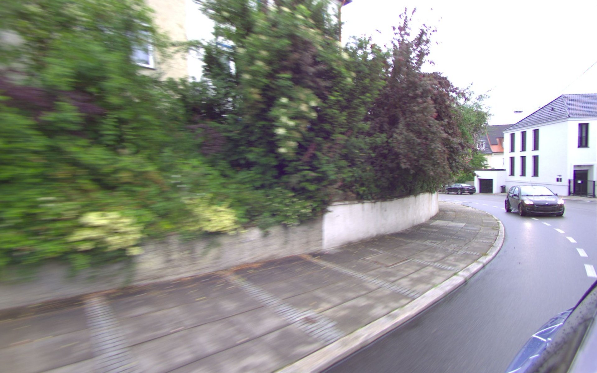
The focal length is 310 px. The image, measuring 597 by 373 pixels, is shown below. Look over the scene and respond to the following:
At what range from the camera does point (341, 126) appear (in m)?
6.04

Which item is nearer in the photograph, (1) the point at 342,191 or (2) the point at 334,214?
(2) the point at 334,214

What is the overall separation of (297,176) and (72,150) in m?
3.24

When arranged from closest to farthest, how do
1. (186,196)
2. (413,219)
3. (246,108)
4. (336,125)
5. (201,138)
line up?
(186,196), (246,108), (336,125), (201,138), (413,219)

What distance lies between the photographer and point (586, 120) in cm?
3017

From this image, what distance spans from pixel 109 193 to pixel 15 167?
0.98m

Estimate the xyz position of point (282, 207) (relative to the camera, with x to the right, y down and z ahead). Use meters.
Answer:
(-0.20, 0.40, 5.35)

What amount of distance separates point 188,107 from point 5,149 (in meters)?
4.26

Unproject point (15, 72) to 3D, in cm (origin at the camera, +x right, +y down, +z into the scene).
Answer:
(-329, -125, 363)

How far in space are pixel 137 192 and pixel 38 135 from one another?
123 centimetres

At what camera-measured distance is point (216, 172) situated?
559cm

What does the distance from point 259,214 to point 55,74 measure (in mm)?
3277

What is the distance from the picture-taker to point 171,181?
4.89 metres

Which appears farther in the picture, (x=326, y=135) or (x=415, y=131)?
(x=415, y=131)

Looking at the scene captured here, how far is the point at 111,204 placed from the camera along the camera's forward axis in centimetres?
372

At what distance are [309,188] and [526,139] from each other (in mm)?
42244

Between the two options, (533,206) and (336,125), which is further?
(533,206)

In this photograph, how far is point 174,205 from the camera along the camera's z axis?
451 centimetres

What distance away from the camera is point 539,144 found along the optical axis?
115ft

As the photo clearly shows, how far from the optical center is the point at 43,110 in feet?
11.6

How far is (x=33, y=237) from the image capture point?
10.5 feet

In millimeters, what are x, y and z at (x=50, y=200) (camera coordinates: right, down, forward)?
(-2660, 180, 3368)

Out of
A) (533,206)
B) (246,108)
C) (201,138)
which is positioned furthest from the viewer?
(533,206)
